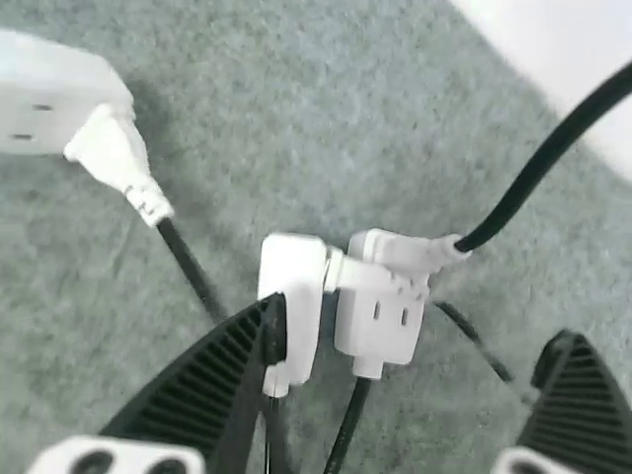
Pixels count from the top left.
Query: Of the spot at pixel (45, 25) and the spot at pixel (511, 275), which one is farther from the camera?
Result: My answer is the spot at pixel (511, 275).
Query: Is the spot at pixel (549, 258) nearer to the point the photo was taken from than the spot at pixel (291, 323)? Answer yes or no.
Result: no
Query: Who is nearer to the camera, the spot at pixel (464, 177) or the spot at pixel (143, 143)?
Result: That's the spot at pixel (143, 143).
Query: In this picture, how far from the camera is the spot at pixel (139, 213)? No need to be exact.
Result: The camera is 159 millimetres from the spot at pixel (139, 213).
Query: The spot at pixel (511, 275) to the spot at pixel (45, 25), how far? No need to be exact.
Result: Estimated: 216 millimetres.
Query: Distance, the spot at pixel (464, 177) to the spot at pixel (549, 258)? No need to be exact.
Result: The distance is about 60 millimetres.
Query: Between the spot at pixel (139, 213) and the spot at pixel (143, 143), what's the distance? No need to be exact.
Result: About 26 millimetres apart.
